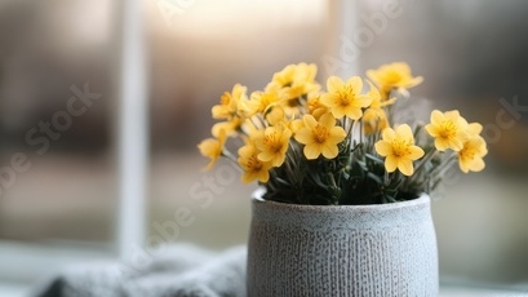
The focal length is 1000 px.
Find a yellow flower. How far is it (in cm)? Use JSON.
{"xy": [394, 78], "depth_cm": 59.7}
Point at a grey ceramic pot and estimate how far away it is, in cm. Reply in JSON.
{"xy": [338, 271], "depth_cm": 54.6}
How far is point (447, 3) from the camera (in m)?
0.74
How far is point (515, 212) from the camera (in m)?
0.73
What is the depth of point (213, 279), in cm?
65.3
